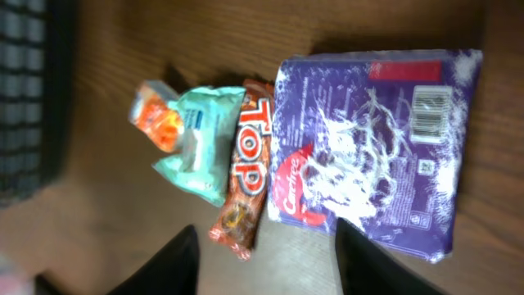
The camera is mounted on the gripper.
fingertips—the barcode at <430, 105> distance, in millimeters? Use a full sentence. The separation between the fingertips and the barcode at <430, 105> measures 127 millimeters.
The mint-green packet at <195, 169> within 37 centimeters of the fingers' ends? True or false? true
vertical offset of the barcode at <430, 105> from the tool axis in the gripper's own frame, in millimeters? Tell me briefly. Go 30 millimeters up.
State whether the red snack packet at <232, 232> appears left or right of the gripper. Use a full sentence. The red snack packet at <232, 232> is positioned to the gripper's left.
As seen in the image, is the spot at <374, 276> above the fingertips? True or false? False.
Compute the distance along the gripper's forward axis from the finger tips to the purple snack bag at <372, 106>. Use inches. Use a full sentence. Measured along the approach axis, the fingertips are short of the purple snack bag at <372, 106> by 3.5 inches.
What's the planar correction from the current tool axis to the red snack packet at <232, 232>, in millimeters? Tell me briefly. You'd move 28 millimeters to the left and 117 millimeters down.
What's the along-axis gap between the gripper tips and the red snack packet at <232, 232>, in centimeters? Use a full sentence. The fingertips would draw level with the red snack packet at <232, 232> after a forward move of 13.3 centimeters.
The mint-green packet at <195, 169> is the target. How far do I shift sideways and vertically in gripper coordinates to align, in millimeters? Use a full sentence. Move the gripper 63 millimeters to the left and 56 millimeters down.
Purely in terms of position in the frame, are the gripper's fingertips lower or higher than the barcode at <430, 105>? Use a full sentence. The gripper's fingertips are lower in the frame.
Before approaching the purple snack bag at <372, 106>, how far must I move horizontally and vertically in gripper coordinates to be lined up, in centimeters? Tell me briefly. You'd move 6.9 centimeters to the right and 2.5 centimeters up.
